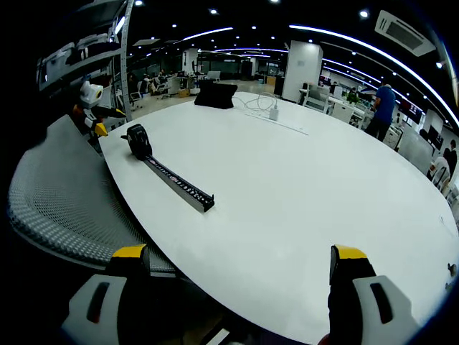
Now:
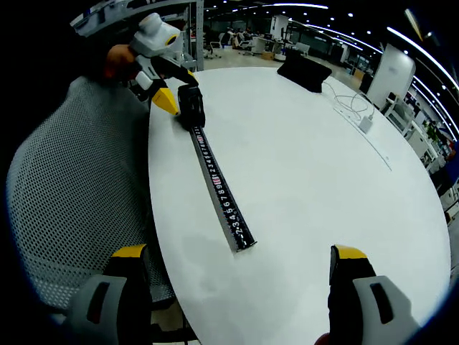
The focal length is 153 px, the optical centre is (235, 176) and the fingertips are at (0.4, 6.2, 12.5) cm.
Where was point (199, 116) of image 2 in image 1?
[147, 147]
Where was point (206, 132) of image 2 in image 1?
[155, 157]
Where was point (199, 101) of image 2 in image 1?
[144, 135]
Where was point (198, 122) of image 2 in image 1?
[147, 152]
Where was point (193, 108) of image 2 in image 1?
[142, 141]
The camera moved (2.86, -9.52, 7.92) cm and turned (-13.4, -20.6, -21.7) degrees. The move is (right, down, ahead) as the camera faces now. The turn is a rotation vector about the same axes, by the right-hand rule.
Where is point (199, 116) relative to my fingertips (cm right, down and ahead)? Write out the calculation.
Match in image 1: (147, 147)
Lens distortion: too large to triangulate
Depth by eye ≈ 28.2 cm
Right of the camera ≈ -7.0 cm
Down from the camera ≈ -11.9 cm
From the fingertips = (right, down, depth) − fingertips = (-7.0, -11.9, 28.2) − (0.4, 6.2, 12.5) = (-7.4, -18.1, 15.7) cm
Would the fingertips close on that exact spot? no
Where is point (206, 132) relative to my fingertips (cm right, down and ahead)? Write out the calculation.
Match in image 1: (155, 157)
Lens distortion: too large to triangulate
Depth by eye ≈ 29.8 cm
Right of the camera ≈ -5.7 cm
Down from the camera ≈ -8.9 cm
From the fingertips = (right, down, depth) − fingertips = (-5.7, -8.9, 29.8) − (0.4, 6.2, 12.5) = (-6.1, -15.1, 17.3) cm
Would the fingertips close on that exact spot? no
